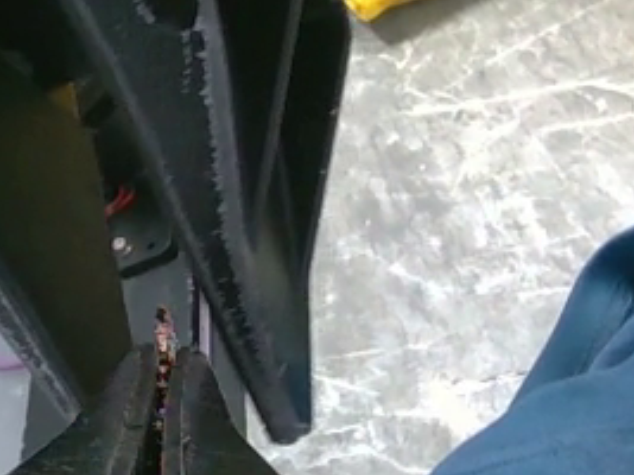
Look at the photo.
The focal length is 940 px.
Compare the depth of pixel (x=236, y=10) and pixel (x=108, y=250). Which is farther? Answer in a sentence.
That would be pixel (x=108, y=250).
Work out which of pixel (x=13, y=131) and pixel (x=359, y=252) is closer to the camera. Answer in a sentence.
Pixel (x=13, y=131) is nearer.
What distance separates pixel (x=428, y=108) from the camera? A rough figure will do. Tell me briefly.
Roughly 57 cm.
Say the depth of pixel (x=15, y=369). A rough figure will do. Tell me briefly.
Depth: 59 cm.
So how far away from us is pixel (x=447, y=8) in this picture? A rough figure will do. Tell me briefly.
Around 62 cm.
